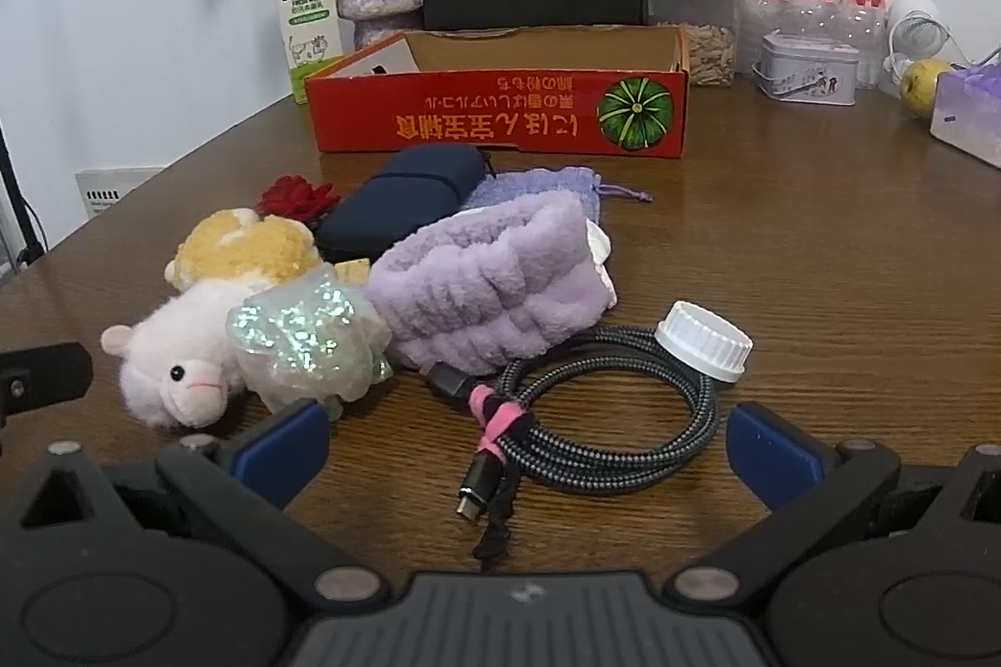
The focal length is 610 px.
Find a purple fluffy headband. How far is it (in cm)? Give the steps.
Location: (485, 289)
Endpoints: (388, 324), (589, 251)
Apparent span = √((589 − 388)² + (324 − 251)²) = 214 px
Physical span ≈ 8.7 cm
Depth = focal length × physical span / apparent span = 610 × 8.7 / 214 = 24.8 cm
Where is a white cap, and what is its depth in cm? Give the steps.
Location: (703, 341)
Endpoints: (664, 320), (745, 362)
Apparent span = √((745 − 664)² + (362 − 320)²) = 91 px
Physical span ≈ 3.8 cm
Depth = focal length × physical span / apparent span = 610 × 3.8 / 91 = 25.5 cm
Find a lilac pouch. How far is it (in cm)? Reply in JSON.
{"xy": [991, 111], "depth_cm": 43.9}
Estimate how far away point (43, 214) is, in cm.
122.9
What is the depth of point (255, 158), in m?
0.557
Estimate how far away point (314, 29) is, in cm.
69.2
